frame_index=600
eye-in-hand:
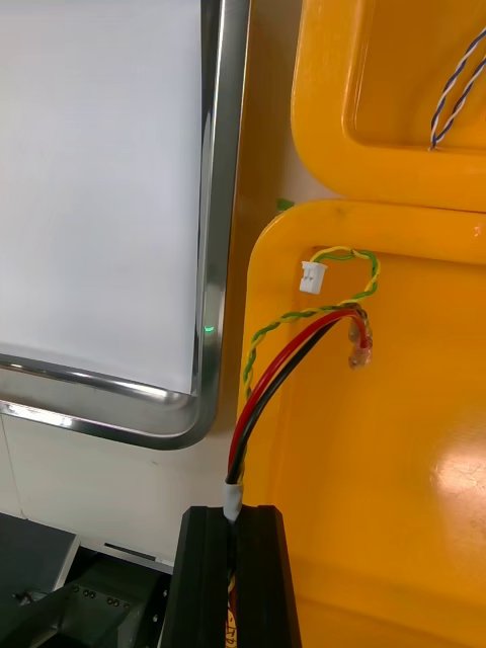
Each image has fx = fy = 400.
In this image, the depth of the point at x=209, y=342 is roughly 8 inches.
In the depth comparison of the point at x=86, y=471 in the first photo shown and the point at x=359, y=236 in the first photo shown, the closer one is the point at x=359, y=236 in the first photo shown.
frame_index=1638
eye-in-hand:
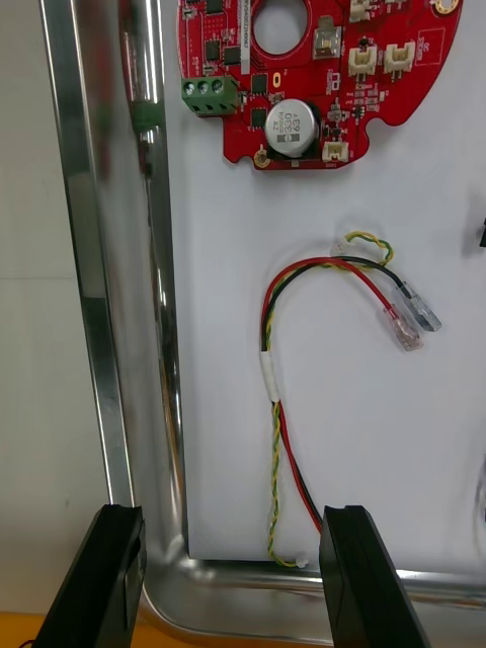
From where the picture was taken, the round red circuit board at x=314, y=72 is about 5 inches away.
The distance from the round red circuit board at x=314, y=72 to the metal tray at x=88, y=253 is 4 inches.
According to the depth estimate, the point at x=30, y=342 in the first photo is 10 inches from the camera.
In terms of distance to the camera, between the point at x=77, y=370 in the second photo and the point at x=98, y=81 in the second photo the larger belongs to the point at x=77, y=370 in the second photo.
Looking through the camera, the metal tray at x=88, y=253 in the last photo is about 5 inches away.
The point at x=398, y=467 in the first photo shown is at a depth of 9 inches.
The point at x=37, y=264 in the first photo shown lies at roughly 9 inches from the camera.
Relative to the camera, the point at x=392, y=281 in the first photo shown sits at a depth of 8 inches.
